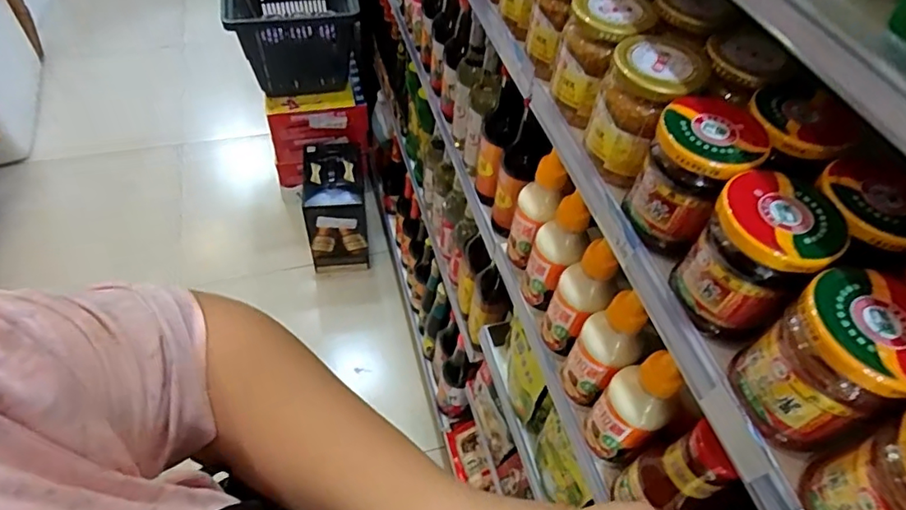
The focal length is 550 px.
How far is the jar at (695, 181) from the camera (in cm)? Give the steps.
Edges: (747, 110), (637, 234)
Real span ≈ 10.8 cm
Apparent span = √((747 - 637)² + (234 - 110)²) = 166 px
Depth = focal length × real span / apparent span = 550 × 10.8 / 166 = 35.8 cm
